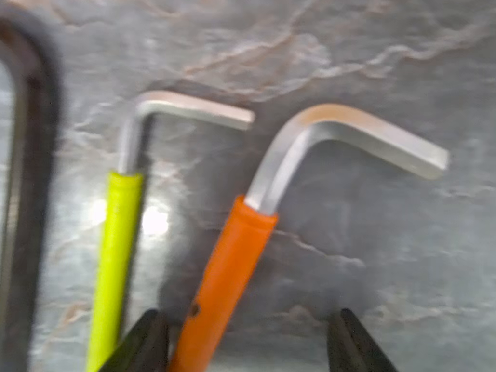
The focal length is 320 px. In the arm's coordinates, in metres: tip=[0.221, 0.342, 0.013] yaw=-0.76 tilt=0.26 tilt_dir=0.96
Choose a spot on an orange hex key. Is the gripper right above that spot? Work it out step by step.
Orange hex key: at (232, 266)
Going straight down, the gripper lands at: (244, 329)
Error right in the picture: about -0.002 m
Error up in the picture: about 0.026 m
Picture right, in the arm's axes = (cos(yaw), sin(yaw)) = (cos(-0.76), sin(-0.76)) = (0.725, -0.689)
Picture up, in the arm's axes = (-sin(yaw), cos(yaw)) = (0.689, 0.725)
Move = error right * picture right + error up * picture up = -0.002 * (0.725, -0.689) + 0.026 * (0.689, 0.725) = (0.016, 0.020) m
Goal = tip + move = (0.221, 0.342) + (0.016, 0.020) = (0.237, 0.362) m
Length of the move = sqrt(0.016^2 + 0.020^2) = 0.026 m
Lined up (within 0.02 m)? 0.026 >= 0.02, so no
